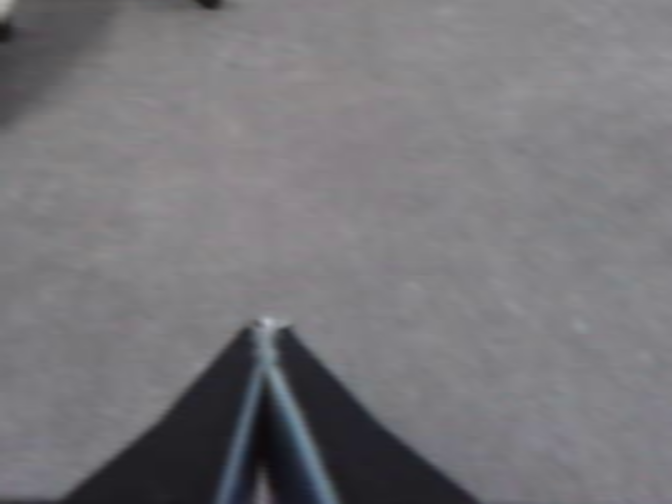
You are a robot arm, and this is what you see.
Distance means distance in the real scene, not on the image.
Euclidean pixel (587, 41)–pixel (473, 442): 14.9 inches.
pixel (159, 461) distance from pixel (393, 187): 13.0 inches.
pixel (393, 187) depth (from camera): 16.2 inches.
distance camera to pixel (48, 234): 14.2 inches.
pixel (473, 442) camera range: 11.2 inches.
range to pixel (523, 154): 17.4 inches.
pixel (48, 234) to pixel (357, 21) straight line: 12.4 inches.
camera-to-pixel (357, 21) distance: 23.3 inches.
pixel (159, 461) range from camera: 3.4 inches.
